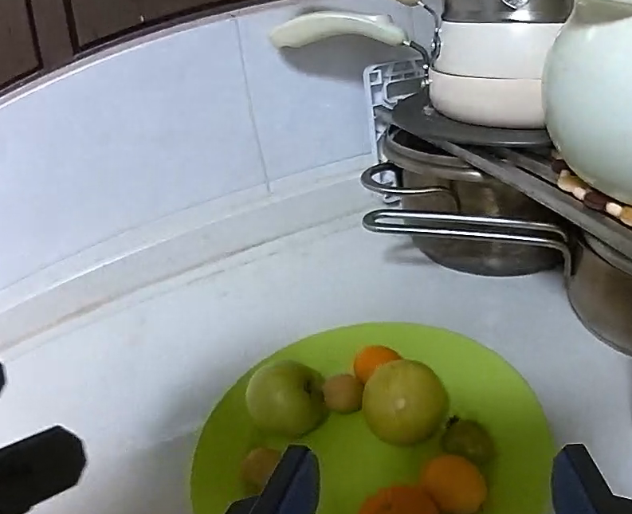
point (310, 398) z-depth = 29.2 centimetres
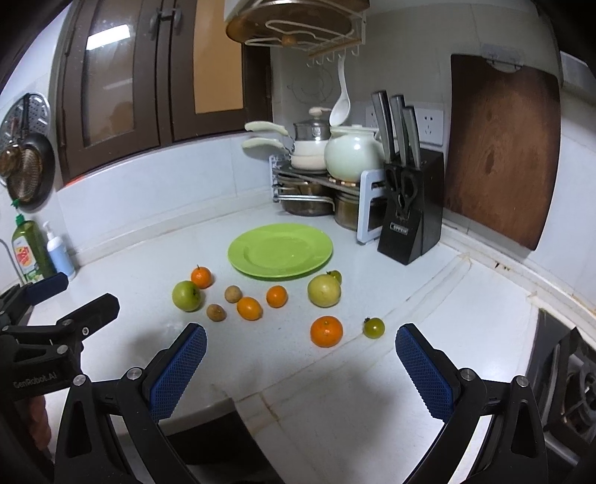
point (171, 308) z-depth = 34.5 centimetres
